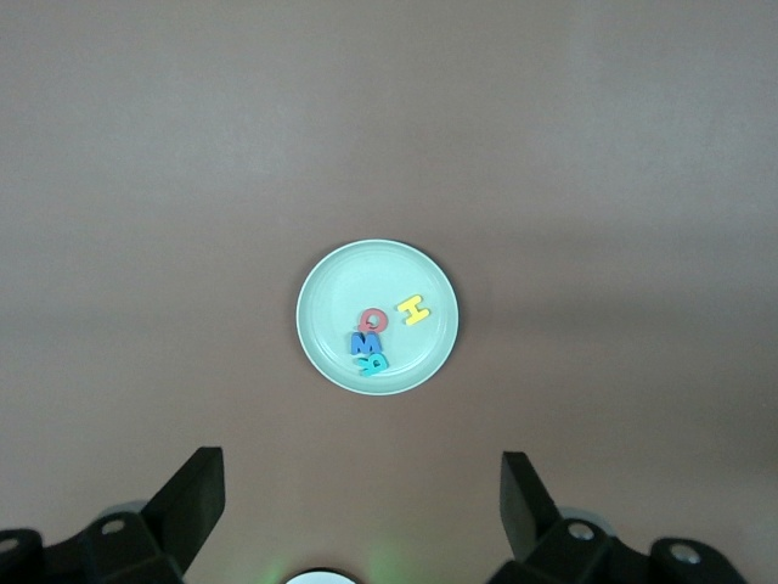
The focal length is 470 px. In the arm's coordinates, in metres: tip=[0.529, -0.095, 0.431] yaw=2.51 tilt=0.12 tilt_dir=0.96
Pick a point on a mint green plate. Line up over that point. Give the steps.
Mint green plate: pixel (366, 274)
Where the gripper would land: (383, 275)
Error right in the picture ≈ -0.022 m
Error up in the picture ≈ 0.003 m
Picture right, in the arm's axes = (cos(yaw), sin(yaw)) = (cos(2.51), sin(2.51)) = (-0.807, 0.590)
Picture up, in the arm's axes = (-sin(yaw), cos(yaw)) = (-0.590, -0.807)
Move = error right × picture right + error up × picture up = -0.022 × (-0.807, 0.590) + 0.003 × (-0.590, -0.807) = (0.016, -0.015) m
New position = tip + move = (0.529, -0.095) + (0.016, -0.015) = (0.545, -0.110) m
Distance to move = √(0.016² + (-0.015)²) = 0.022 m
Lined up already (within 0.02 m)? 0.022 ≥ 0.02, so no
